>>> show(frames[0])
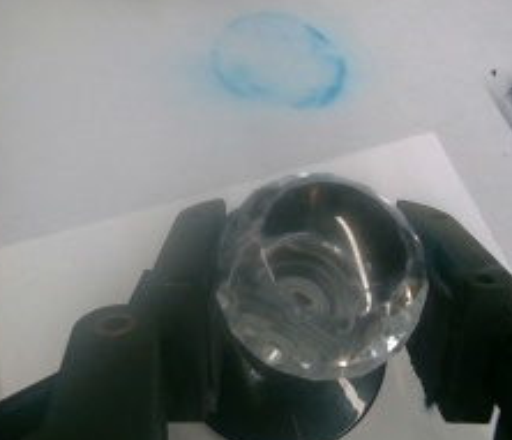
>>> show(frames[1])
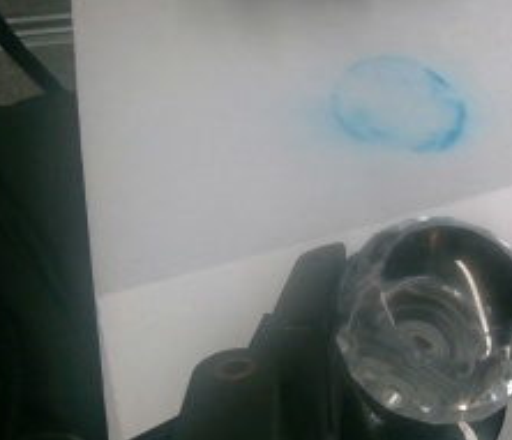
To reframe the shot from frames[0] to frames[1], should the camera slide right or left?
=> left
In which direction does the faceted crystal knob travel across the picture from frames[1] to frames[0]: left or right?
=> left
